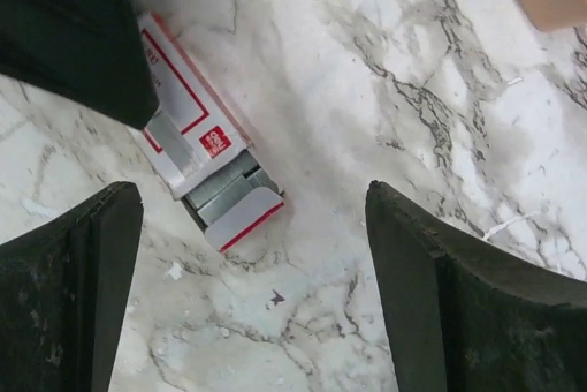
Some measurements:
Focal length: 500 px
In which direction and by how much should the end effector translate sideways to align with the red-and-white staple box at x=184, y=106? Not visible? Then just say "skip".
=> left: 28 millimeters
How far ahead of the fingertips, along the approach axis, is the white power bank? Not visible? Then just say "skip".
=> skip
